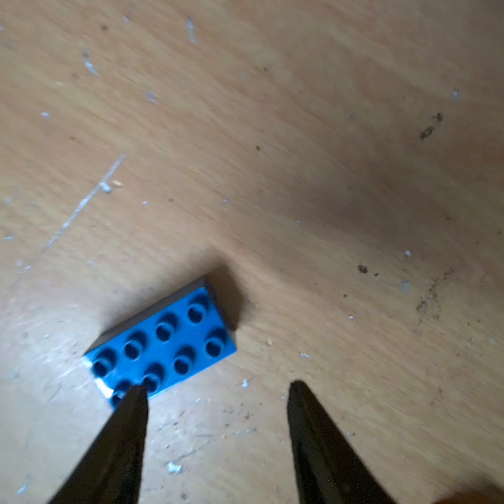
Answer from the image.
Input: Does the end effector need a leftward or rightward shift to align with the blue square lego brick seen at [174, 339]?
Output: My answer: left.
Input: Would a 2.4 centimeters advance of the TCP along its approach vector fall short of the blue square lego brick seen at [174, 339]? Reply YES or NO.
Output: YES
